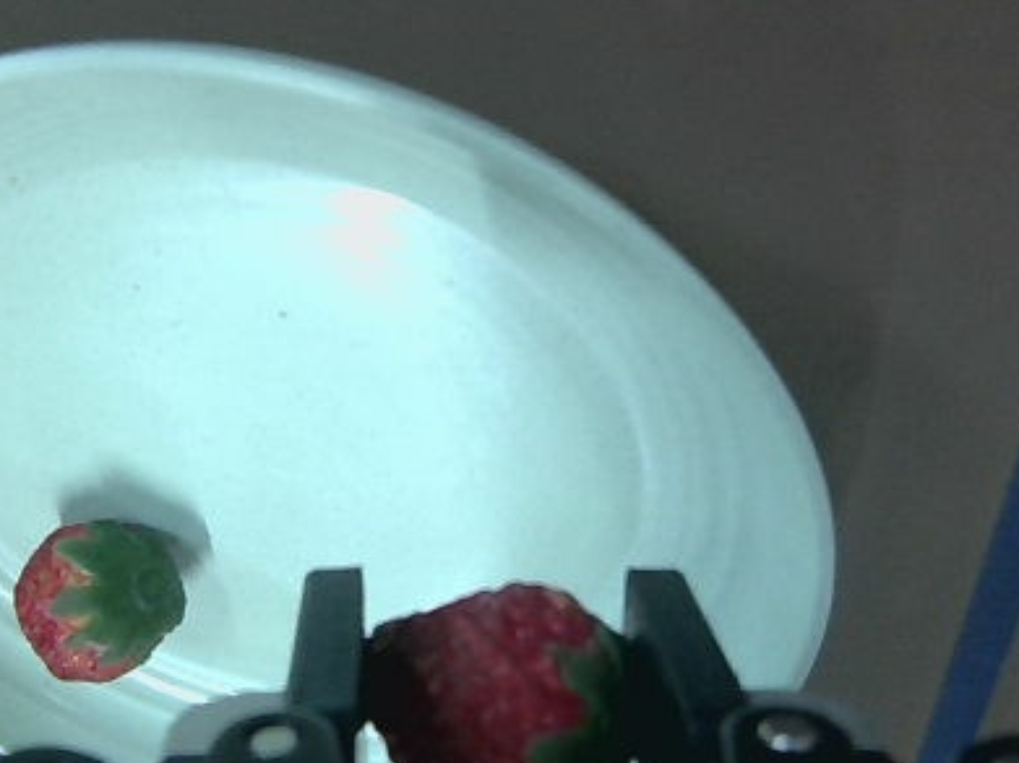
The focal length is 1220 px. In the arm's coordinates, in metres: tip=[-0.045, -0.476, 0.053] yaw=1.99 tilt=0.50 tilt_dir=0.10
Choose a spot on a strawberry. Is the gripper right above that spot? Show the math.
Strawberry: pixel (491, 693)
Where the gripper would land: (498, 635)
Offset right in the image ≈ 0.001 m
Offset up in the image ≈ 0.018 m (measured in the arm's xy plane; from this camera angle, the point appears below the landing spot)
Image right, in the arm's axes = (cos(yaw), sin(yaw)) = (cos(1.99), sin(1.99)) = (-0.407, 0.913)
Image up, in the arm's axes = (-sin(yaw), cos(yaw)) = (-0.913, -0.407)
Move = offset right · image right + offset up · image up = 0.001 · (-0.407, 0.913) + 0.018 · (-0.913, -0.407) = (-0.017, -0.006) m
Target = tip + move = (-0.045, -0.476) + (-0.017, -0.006) = (-0.062, -0.482) m
Length of the move = √((-0.017)² + (-0.006)²) = 0.018 m
Lined up (within 0.02 m)? 0.018 < 0.02, so yes
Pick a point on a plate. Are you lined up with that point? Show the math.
Plate: pixel (267, 305)
Where the gripper would land: (498, 635)
Offset right in the image ≈ -0.046 m
Offset up in the image ≈ 0.007 m
Image right, in the arm's axes = (cos(yaw), sin(yaw)) = (cos(1.99), sin(1.99)) = (-0.407, 0.913)
Image up, in the arm's axes = (-sin(yaw), cos(yaw)) = (-0.913, -0.407)
Move = offset right · image right + offset up · image up = -0.046 · (-0.407, 0.913) + 0.007 · (-0.913, -0.407) = (0.012, -0.045) m
Target = tip + move = (-0.045, -0.476) + (0.012, -0.045) = (-0.033, -0.521) m
Length of the move = √(0.012² + (-0.045)²) = 0.047 m
Lined up (within 0.02 m)? 0.047 ≥ 0.02, so no
